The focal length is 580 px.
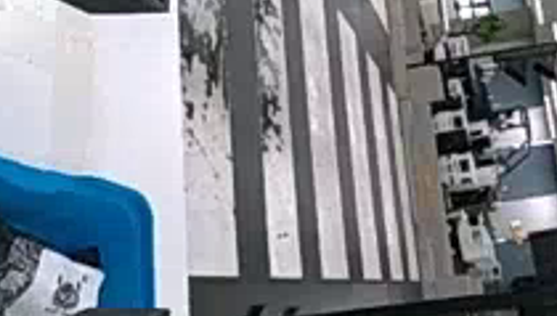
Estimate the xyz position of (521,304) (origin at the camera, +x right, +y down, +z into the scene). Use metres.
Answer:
(0.650, 0.394, 1.463)

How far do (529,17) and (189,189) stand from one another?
6.928m

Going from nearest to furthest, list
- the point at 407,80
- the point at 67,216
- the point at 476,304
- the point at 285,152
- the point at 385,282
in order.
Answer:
1. the point at 67,216
2. the point at 476,304
3. the point at 285,152
4. the point at 385,282
5. the point at 407,80

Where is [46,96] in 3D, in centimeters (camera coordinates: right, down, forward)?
(-19.7, -5.3, 53.7)

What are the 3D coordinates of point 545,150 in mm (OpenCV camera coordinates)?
(4366, -130, 8894)

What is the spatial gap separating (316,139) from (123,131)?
3171mm

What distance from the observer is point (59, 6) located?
1.872ft

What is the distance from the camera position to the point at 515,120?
8.961 m

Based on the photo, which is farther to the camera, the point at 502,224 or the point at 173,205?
the point at 502,224

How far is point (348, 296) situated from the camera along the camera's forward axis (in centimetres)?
385.0

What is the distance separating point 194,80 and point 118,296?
6.395ft

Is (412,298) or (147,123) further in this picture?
(412,298)

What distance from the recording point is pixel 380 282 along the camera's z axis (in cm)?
472.9

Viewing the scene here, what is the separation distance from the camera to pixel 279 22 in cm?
342.9

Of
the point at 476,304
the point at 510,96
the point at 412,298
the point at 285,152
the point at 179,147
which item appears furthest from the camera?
the point at 510,96

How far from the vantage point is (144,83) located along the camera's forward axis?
67.5cm

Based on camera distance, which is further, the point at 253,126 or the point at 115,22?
the point at 253,126

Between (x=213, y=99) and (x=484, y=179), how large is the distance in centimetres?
755.7

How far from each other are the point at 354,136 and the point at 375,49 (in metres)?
1.865

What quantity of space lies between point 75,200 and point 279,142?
8.768ft

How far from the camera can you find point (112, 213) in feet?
1.642

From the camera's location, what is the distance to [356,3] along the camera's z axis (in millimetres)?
5628

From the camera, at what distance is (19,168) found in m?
0.407
